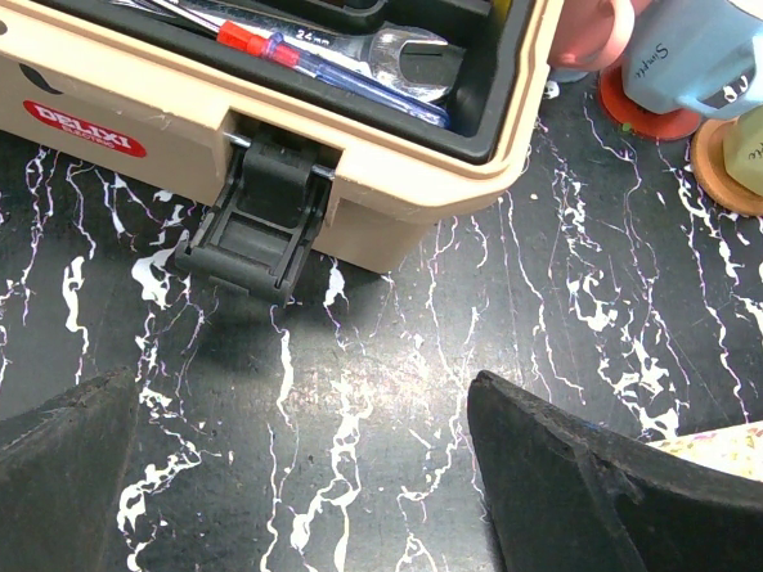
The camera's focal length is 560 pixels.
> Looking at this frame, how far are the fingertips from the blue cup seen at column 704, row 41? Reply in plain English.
From the end effector fingertips to the blue cup seen at column 704, row 41 it is 38.8cm.
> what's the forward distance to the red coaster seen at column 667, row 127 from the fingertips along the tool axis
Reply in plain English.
For the fingertips to be even with the red coaster seen at column 667, row 127, the arm must advance 31.3cm.
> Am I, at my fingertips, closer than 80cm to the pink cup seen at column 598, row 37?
Yes
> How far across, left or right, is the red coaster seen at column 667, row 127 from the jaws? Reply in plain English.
I need to move sideways to line up with the red coaster seen at column 667, row 127, and the move is 28.6cm right.
